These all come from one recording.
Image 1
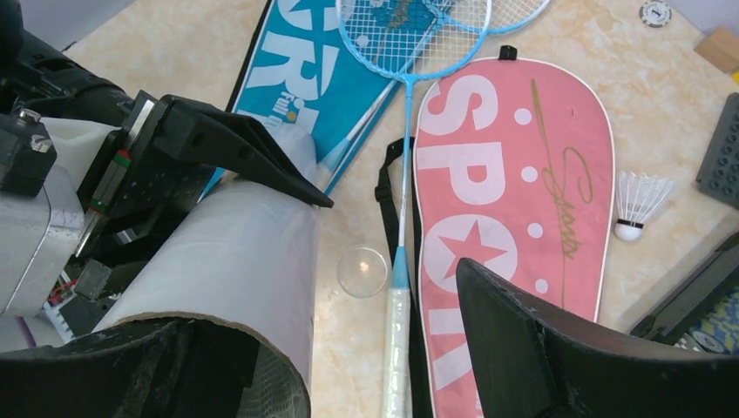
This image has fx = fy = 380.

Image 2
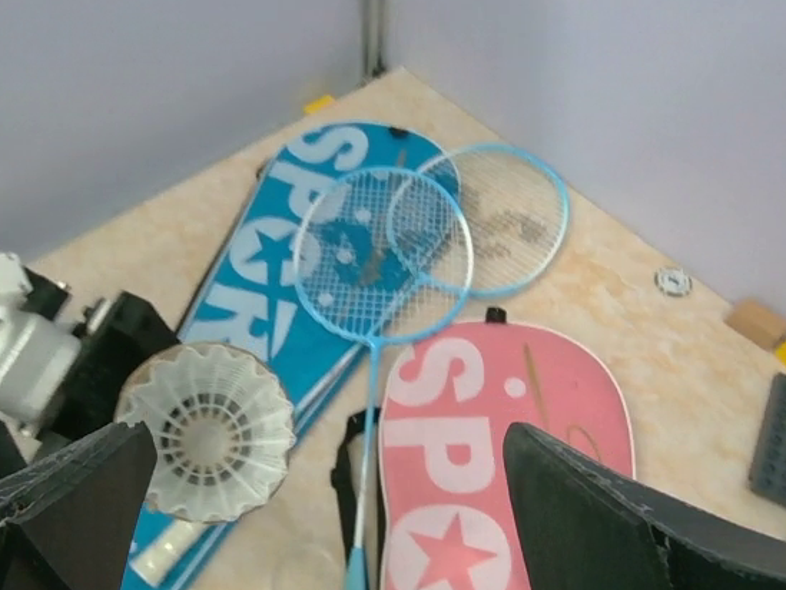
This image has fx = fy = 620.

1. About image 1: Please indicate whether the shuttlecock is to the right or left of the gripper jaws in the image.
Right.
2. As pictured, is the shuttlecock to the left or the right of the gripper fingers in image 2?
Left.
